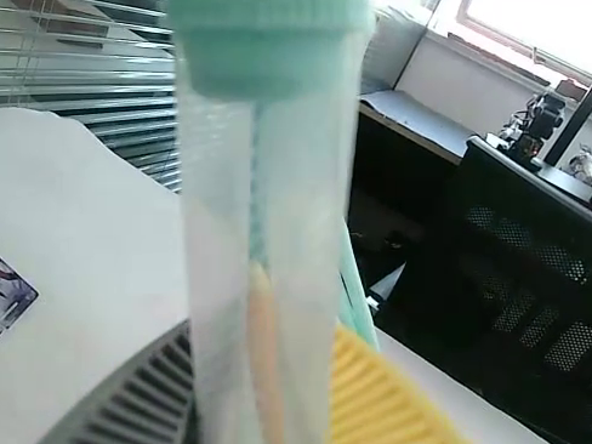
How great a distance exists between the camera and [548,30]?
76.18 inches

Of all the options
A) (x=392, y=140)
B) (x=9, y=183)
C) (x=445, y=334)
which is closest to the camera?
(x=9, y=183)

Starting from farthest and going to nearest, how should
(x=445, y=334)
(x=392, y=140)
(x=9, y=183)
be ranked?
(x=392, y=140) → (x=445, y=334) → (x=9, y=183)

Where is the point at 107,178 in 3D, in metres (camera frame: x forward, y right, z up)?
(0.586, -0.203, 0.046)

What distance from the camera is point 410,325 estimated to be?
72.9 centimetres

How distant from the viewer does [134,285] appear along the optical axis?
1.511ft

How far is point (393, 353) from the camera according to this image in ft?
1.77

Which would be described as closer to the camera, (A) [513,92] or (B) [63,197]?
(B) [63,197]

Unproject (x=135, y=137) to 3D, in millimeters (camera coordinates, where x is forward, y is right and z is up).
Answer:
(876, -259, 136)

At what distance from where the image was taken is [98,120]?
31.16 inches

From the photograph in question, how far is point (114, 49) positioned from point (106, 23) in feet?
0.14

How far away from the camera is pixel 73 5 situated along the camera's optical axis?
0.65 m

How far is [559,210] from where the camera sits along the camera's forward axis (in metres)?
0.54

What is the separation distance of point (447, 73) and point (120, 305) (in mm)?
1793

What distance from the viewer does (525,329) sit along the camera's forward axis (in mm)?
643

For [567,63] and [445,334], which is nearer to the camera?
[445,334]

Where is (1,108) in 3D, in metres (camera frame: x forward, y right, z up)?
(0.621, -0.337, 0.130)

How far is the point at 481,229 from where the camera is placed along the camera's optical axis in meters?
0.61

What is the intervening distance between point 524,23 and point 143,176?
1.79 m

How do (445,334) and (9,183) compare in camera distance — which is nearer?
(9,183)

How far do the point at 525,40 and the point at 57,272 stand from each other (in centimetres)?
197.1

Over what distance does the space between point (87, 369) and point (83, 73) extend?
484 mm

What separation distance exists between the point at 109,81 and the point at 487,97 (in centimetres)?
153.6
